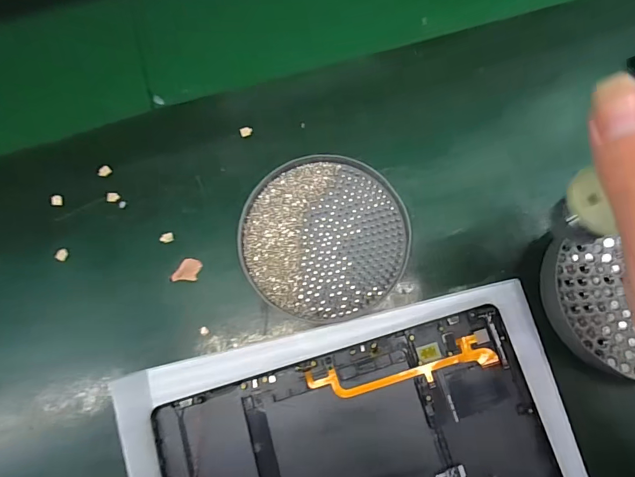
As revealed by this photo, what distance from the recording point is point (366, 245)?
10.98 inches

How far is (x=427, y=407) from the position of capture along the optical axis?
0.258 metres

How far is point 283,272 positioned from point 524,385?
17.3 cm

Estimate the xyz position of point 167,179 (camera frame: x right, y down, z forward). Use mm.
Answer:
(-111, -44, 300)

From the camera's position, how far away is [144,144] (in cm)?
30.9

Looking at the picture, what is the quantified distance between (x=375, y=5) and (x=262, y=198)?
0.298 metres

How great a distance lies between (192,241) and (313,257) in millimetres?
89

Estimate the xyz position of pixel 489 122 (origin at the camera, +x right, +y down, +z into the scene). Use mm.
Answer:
(130, -88, 303)

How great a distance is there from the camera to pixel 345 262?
277 millimetres

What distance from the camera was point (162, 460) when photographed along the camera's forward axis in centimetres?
25.5

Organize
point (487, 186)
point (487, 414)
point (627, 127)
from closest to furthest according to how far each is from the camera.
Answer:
point (627, 127)
point (487, 414)
point (487, 186)

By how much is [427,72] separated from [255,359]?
0.827 feet

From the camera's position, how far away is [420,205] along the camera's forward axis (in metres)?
0.294

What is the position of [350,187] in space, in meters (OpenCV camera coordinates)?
(0.024, -0.036, 0.288)

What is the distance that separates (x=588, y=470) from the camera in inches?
9.88

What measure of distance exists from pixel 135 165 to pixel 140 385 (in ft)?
0.516

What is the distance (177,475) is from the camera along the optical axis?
254 millimetres

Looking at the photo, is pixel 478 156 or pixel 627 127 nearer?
pixel 627 127

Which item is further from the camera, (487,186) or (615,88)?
(487,186)

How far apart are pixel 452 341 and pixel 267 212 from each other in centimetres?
15.3

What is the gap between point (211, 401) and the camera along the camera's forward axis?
26.4 centimetres

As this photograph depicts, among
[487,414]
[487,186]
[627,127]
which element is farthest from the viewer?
[487,186]

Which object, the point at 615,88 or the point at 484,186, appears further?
the point at 484,186
